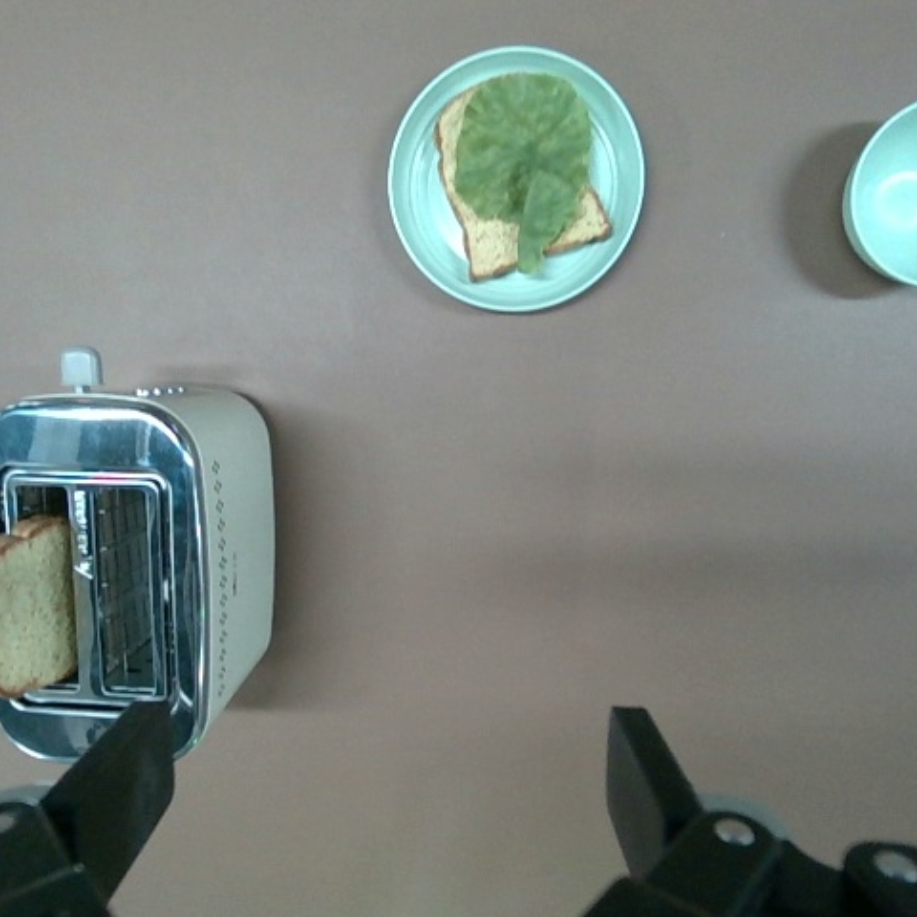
1. My fingers need to get to the toaster. Left or right, up or down, forward or back, by how much each, in metres? Number only. Positive means right and down and forward.
(-0.17, -0.03, 0.31)
